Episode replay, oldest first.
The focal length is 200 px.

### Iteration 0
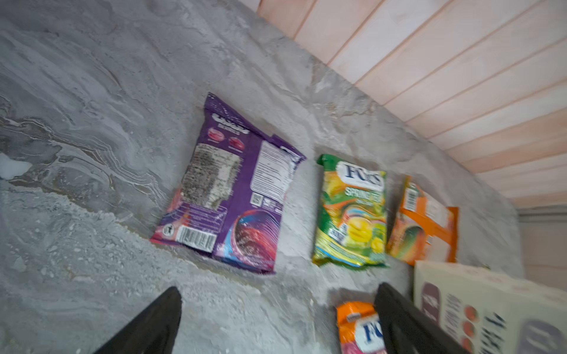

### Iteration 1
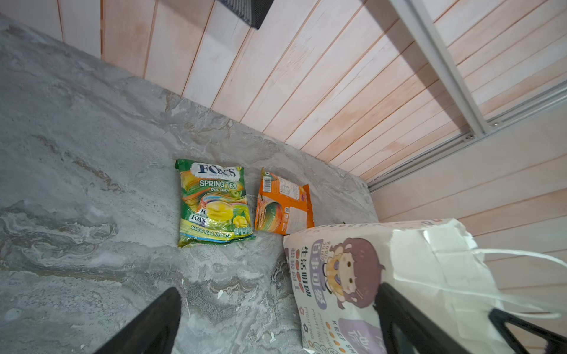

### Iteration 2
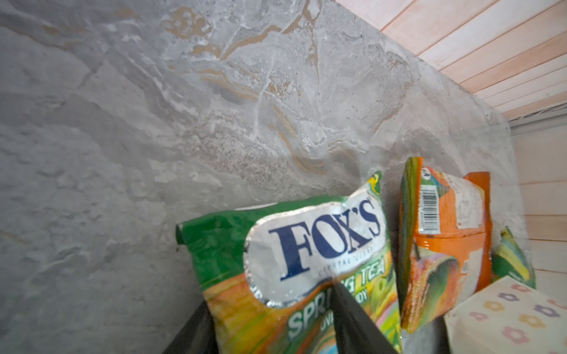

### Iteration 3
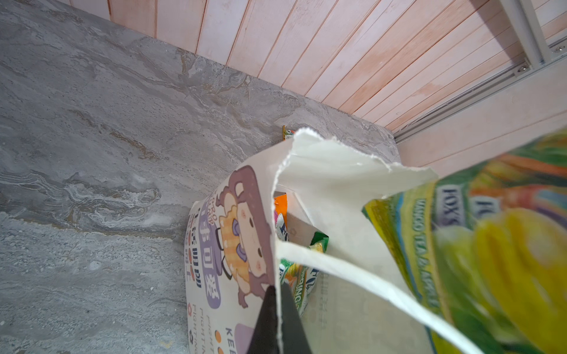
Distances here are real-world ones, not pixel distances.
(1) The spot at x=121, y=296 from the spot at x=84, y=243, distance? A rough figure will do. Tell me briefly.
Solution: About 8 cm.
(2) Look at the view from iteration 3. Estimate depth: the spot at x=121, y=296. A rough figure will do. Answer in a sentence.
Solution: I'd estimate 24 cm.
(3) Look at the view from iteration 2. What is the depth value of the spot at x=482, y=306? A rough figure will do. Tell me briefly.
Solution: Roughly 19 cm from the viewpoint.
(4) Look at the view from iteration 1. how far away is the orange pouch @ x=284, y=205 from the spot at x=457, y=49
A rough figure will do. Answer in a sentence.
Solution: My estimate is 47 cm.
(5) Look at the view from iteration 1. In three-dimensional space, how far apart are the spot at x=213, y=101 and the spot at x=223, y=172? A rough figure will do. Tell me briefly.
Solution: Close to 18 cm.
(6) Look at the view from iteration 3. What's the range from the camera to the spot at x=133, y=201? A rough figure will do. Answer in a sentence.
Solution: Its depth is about 28 cm.
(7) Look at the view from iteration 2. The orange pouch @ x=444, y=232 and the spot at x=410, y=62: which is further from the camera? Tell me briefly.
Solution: The spot at x=410, y=62, I'd say.
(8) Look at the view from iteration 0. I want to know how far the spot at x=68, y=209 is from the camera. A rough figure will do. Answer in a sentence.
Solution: The depth is 18 cm.
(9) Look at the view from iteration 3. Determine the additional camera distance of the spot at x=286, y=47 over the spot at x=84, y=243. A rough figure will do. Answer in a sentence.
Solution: The spot at x=286, y=47 sits 18 cm further back.
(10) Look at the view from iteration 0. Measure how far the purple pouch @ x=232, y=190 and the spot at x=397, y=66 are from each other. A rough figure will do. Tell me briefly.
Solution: Roughly 32 cm.
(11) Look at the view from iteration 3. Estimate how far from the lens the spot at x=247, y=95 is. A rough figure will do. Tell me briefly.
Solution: Maybe 44 cm.
